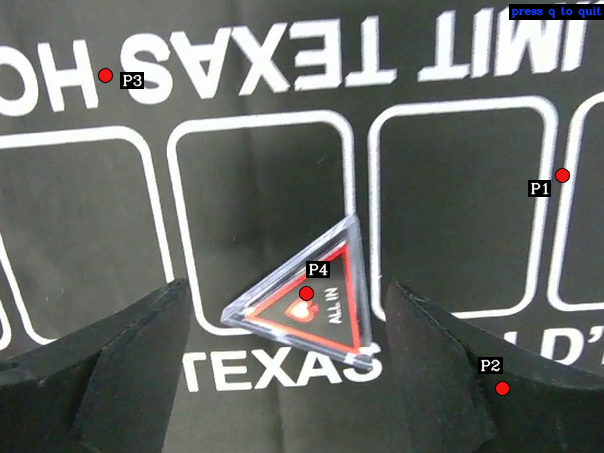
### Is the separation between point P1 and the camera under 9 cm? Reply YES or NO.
NO

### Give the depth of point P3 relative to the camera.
15.8 cm

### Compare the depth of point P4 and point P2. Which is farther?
Point P4

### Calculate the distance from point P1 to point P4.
11.4 cm

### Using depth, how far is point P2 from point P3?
16.0 cm

